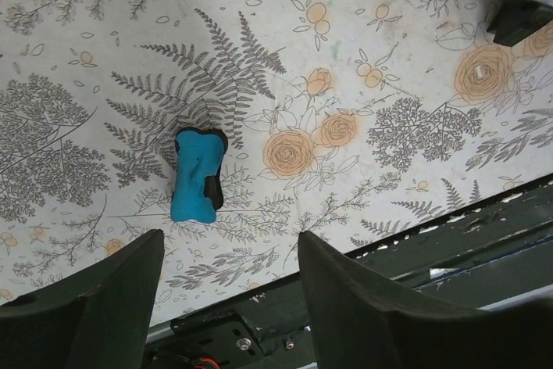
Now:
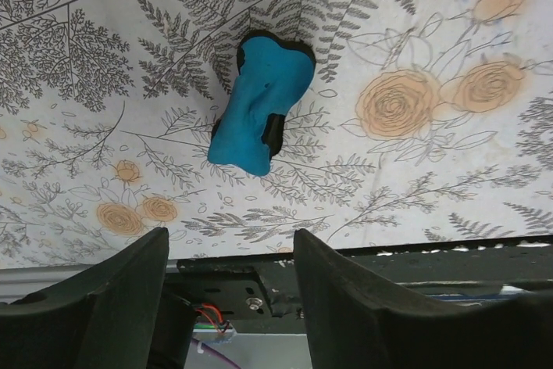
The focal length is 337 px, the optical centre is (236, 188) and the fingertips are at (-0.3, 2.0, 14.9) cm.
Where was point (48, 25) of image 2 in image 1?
[48, 154]
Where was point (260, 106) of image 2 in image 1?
[197, 173]
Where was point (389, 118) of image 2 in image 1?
[287, 162]
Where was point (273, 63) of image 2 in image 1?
[198, 144]
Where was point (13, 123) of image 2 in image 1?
[23, 231]
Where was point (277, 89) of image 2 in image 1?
[205, 159]
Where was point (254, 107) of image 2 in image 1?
[193, 175]
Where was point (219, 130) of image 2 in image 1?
[175, 196]
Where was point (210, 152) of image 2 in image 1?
[172, 213]
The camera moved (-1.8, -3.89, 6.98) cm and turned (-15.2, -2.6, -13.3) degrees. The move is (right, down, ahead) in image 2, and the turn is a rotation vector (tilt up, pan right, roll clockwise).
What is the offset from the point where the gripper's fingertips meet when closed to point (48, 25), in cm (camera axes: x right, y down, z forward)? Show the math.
In image 1: (48, 154)
Lens distortion: small
With the camera's turn undone = (48, 154) rotated by (15.2, 2.6, 13.3) degrees = (77, 17)
Disparity in x = 77 - 48 = 29 px
Pixels from centre = 77 - 236 = -159 px
Depth = (focal length * move right - pixels from centre * move ahead) / disparity = (337 * (-1.8) - (-159) * 6.98) / 29 = (-606.6 - (-1109.82)) / 29 = 503.22 / 29 = 17.4 cm
Right of the camera: about -9.9 cm
Down from the camera: about -8.5 cm
Offset = (right, down, depth) - fingertips = (-9.9, -8.5, 17.4) - (-0.3, 2.0, 14.9) = (-9.6, -10.5, 2.5) cm
Between the fingers? no
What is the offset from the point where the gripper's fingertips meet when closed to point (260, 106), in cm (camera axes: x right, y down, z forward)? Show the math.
In image 1: (197, 173)
Lens distortion: small
With the camera's turn undone = (197, 173) rotated by (15.2, 2.6, 13.3) degrees = (226, 74)
Disparity in x = 226 - 260 = -34 px
Pixels from centre = 226 - 236 = -10 px
Depth = (focal length * move right - pixels from centre * move ahead) / disparity = (337 * (-1.8) - (-10) * 6.98) / (-34) = (-606.6 - (-69.8)) / (-34) = -536.8 / (-34) = 15.8 cm
Right of the camera = (x - centre x) * depth / focal length = (260 - 236) * 15.8 / 337 = 1.1 cm
Down from the camera = (y - centre y) * depth / focal length = (106 - 188) * 15.8 / 337 = -3.8 cm
Offset = (right, down, depth) - fingertips = (1.1, -3.8, 15.8) - (-0.3, 2.0, 14.9) = (1.4, -5.8, 0.9) cm
Between the fingers? no
